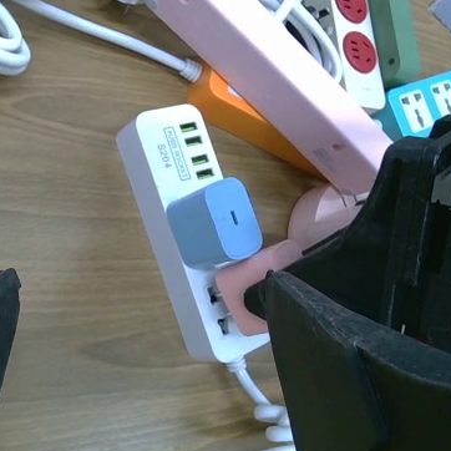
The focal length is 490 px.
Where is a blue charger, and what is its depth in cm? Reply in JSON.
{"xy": [213, 222], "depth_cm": 24.9}
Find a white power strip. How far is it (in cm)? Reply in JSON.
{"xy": [166, 150], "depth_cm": 29.3}
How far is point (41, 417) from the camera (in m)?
0.263
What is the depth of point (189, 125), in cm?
30.5
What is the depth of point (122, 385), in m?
0.286
